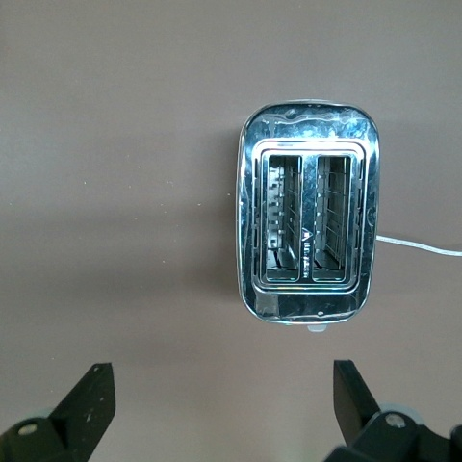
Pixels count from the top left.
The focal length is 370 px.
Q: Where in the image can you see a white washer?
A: I can't find the white washer in this picture.
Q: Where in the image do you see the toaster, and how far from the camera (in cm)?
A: <309, 224>, 40.9 cm
